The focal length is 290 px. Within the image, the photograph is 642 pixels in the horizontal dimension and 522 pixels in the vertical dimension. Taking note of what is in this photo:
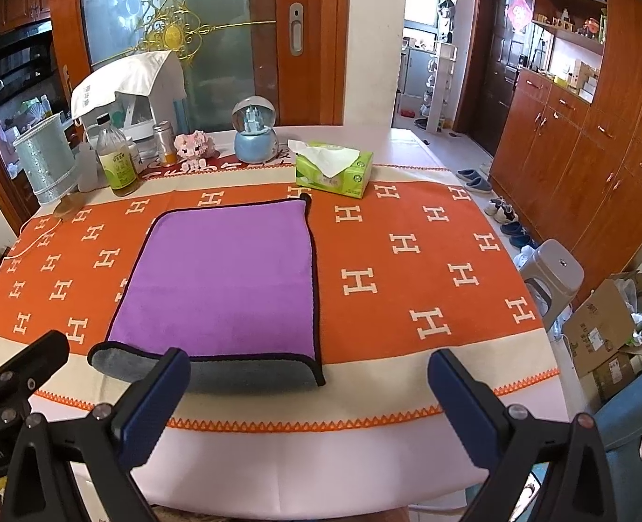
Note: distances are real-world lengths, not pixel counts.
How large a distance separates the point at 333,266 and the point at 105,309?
0.36 metres

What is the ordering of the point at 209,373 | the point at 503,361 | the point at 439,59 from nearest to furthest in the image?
the point at 209,373 → the point at 503,361 → the point at 439,59

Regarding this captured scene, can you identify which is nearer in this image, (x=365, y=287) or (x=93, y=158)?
(x=365, y=287)

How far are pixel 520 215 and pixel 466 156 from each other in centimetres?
98.1

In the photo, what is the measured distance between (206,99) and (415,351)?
0.89m

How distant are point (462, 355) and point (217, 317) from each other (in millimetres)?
324

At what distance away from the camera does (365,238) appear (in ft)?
1.52

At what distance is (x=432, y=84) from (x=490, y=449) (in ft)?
10.97

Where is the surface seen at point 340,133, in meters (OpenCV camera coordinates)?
(0.058, -0.365, 0.763)

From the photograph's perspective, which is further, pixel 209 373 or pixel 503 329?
pixel 503 329

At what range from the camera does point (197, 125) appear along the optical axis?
0.81 metres

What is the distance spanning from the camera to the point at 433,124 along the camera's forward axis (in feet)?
8.94

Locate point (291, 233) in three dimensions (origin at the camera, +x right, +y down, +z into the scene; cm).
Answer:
(-4.6, -4.4, 45.3)

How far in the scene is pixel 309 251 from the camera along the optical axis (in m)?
0.43

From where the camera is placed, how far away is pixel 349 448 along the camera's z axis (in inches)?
9.95

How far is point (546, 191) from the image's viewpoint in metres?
1.43

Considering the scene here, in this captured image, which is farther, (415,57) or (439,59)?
(415,57)

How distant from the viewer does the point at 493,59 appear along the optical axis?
6.747 feet

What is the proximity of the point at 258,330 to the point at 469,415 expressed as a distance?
294mm

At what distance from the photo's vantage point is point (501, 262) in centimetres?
44.0

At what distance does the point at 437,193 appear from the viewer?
1.859 feet

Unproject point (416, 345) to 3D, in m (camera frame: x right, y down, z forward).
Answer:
(0.122, 0.106, 0.335)

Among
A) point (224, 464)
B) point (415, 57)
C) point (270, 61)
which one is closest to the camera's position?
point (224, 464)
